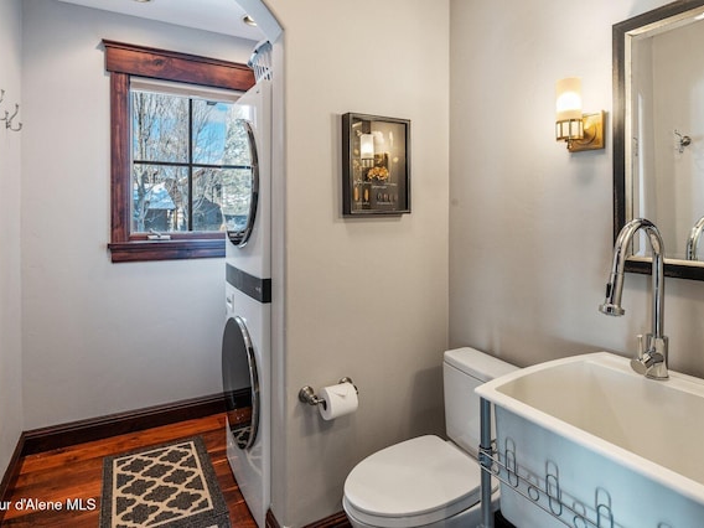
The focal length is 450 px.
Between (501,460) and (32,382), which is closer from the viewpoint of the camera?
(501,460)

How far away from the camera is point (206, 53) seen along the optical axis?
9.54 ft

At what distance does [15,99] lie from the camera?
2.34 meters

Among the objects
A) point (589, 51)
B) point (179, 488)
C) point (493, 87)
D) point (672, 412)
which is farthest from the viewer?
point (179, 488)

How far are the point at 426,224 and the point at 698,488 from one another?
1.40 metres

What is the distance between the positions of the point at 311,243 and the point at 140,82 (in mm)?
1867

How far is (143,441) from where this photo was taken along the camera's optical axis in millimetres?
2693

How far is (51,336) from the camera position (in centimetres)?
259

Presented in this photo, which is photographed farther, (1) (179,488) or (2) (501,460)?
(1) (179,488)

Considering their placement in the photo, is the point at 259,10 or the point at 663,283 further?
the point at 259,10

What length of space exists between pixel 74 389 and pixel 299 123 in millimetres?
2157

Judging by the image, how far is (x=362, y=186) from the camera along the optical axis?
5.83 feet

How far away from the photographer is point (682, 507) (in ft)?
2.39

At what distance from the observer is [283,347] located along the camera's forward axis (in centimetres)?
169

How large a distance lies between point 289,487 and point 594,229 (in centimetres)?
143

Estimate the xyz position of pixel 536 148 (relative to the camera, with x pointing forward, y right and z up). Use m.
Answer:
(1.61, 0.67, 0.42)

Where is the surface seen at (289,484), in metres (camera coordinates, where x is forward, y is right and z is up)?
(1.71, -0.24, -0.84)

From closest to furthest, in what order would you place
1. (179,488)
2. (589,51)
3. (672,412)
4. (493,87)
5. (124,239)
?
(672,412) → (589,51) → (493,87) → (179,488) → (124,239)

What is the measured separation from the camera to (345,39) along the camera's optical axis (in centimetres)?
172

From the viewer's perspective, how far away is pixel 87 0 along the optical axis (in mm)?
2516

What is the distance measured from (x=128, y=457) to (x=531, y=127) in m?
2.62

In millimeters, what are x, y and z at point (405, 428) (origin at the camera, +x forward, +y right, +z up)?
(1978, 242, -730)

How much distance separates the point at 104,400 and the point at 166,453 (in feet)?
1.80
